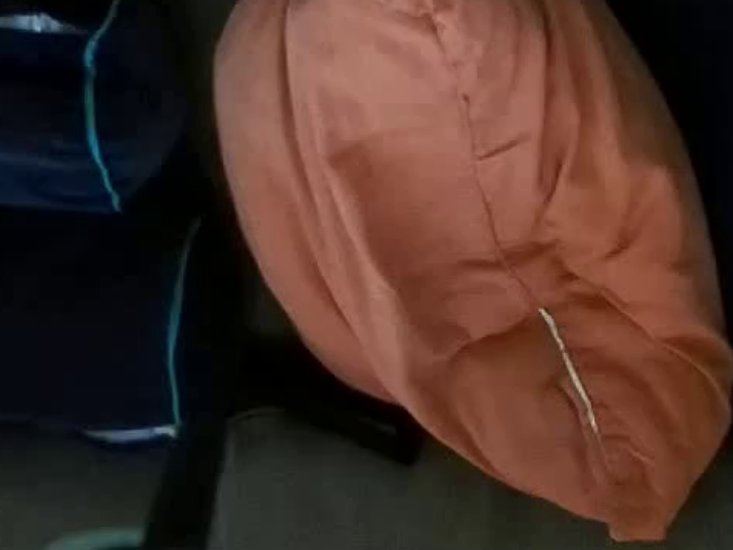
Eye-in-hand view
Question: Depth reading at the surface at (274, 478)?
Answer: Depth: 824 millimetres.

Question: What's the straight distance from the surface at (564, 122) over to the orange pillow @ (464, 182)?
Answer: That's roughly 61 millimetres.

Question: From this vantage point, how far off is the surface at (564, 122)?
Answer: Maybe 572 millimetres.

